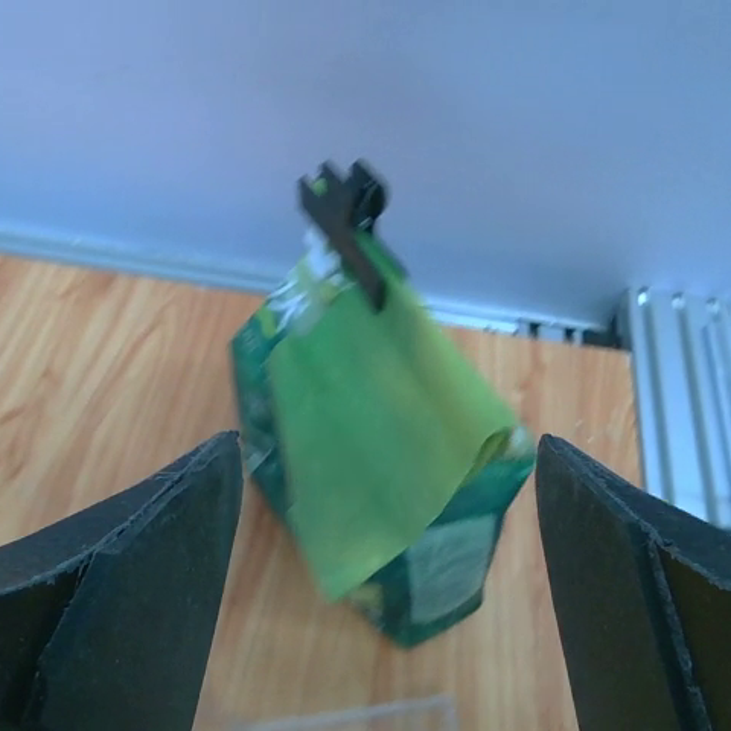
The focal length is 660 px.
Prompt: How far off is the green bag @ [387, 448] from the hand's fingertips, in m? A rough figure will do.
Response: 0.11 meters.

